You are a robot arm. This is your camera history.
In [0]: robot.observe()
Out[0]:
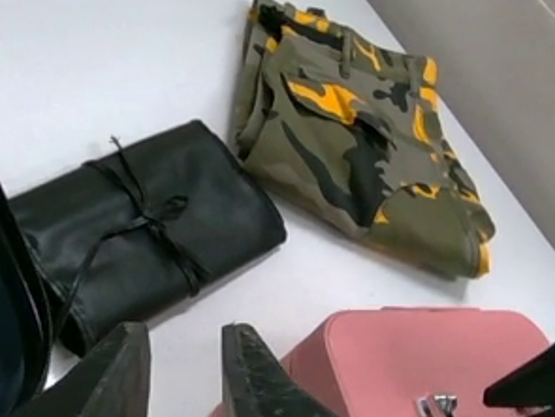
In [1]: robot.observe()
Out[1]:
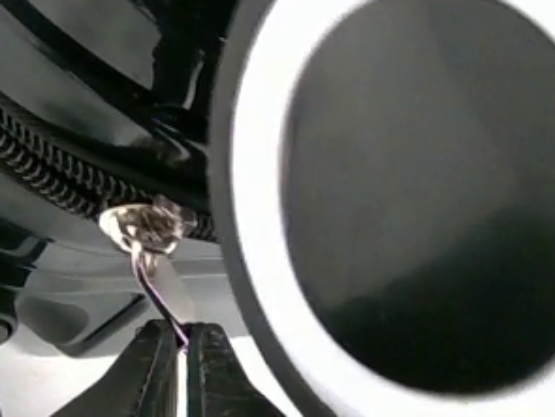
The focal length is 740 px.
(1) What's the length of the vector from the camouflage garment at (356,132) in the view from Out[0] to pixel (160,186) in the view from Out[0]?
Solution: 8.7 inches
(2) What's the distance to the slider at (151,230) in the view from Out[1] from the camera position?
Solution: Around 5.4 inches.
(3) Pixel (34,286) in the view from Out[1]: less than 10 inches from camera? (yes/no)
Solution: Yes.
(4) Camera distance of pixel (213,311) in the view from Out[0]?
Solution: It's about 21.2 inches away.
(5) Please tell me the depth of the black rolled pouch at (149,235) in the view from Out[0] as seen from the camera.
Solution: The black rolled pouch at (149,235) in the view from Out[0] sits about 20.3 inches away.
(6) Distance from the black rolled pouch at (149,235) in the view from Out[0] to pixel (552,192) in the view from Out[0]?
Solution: 22.1 inches
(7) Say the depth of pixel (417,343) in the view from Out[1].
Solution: Maybe 2.7 inches.
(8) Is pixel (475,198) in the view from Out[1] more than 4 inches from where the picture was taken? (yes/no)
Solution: No.
